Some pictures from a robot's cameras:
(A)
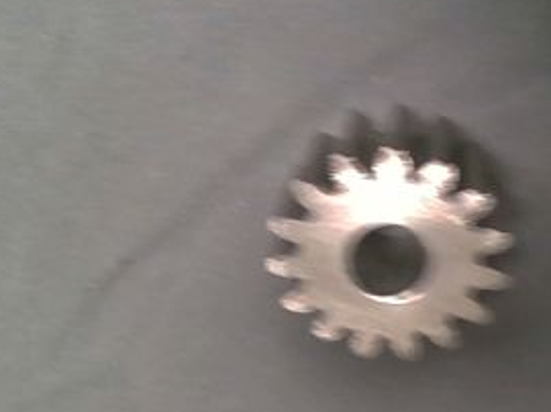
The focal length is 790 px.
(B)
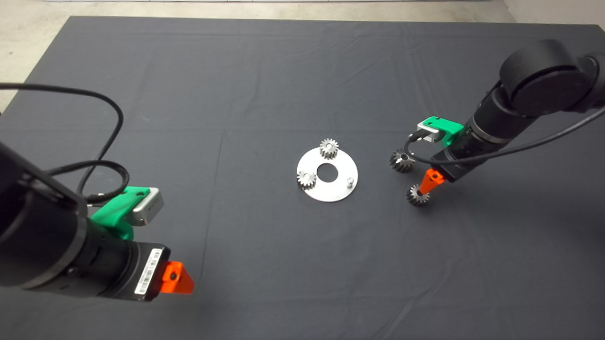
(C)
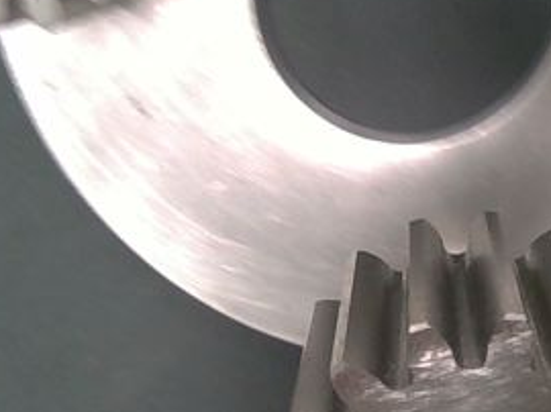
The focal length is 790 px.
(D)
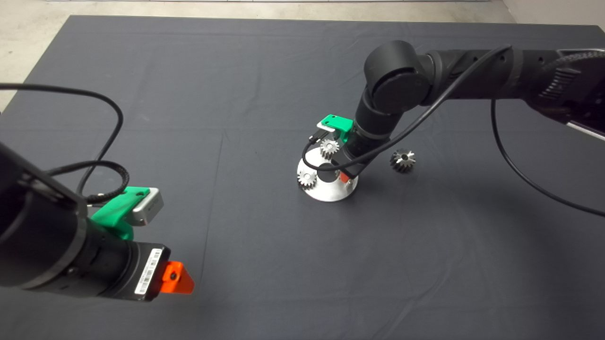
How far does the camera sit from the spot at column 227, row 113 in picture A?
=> Roughly 15.5 cm
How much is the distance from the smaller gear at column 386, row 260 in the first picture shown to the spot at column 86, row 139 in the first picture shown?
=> Roughly 6.4 cm
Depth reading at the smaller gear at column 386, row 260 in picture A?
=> Roughly 14.3 cm
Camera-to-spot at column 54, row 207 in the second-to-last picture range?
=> Roughly 15.6 cm
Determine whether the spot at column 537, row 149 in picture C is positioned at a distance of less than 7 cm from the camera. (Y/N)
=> N
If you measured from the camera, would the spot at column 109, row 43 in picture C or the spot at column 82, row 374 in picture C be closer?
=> The spot at column 109, row 43 in picture C
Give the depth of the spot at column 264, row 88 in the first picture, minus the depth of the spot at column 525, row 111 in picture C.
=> 2.7 cm
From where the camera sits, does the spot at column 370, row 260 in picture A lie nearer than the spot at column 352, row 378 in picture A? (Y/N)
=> Y
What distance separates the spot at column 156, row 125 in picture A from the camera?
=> Roughly 15.9 cm
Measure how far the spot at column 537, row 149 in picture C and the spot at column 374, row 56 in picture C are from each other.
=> Roughly 3.2 cm
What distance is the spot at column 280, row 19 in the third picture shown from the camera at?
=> Roughly 13.4 cm
